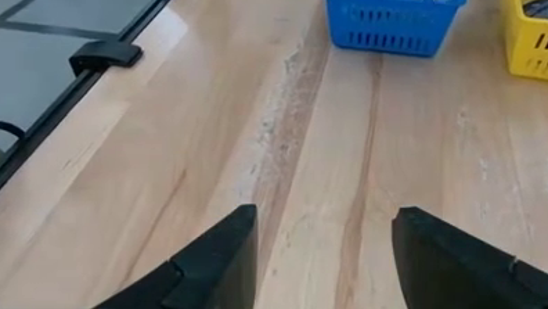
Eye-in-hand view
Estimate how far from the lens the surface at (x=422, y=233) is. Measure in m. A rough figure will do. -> 0.09 meters
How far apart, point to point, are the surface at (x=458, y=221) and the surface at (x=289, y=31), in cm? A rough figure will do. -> 24 centimeters
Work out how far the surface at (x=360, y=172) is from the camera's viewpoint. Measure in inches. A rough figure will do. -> 11 inches
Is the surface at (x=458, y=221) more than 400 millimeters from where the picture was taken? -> No
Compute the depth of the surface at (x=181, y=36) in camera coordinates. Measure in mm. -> 422 millimeters
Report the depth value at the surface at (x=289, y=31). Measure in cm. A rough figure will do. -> 42 centimeters
